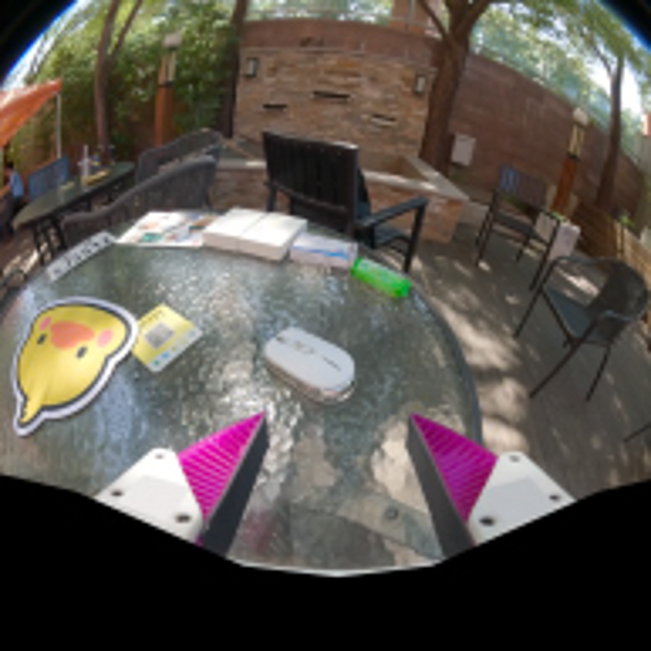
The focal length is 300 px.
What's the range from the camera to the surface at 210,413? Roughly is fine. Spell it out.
Twenty-five centimetres.
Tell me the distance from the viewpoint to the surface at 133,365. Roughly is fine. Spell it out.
Twenty-eight centimetres.
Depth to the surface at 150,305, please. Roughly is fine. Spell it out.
Thirty-five centimetres.
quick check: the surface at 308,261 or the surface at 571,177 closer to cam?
The surface at 308,261.
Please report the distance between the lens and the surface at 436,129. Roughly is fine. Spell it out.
Three hundred four centimetres.
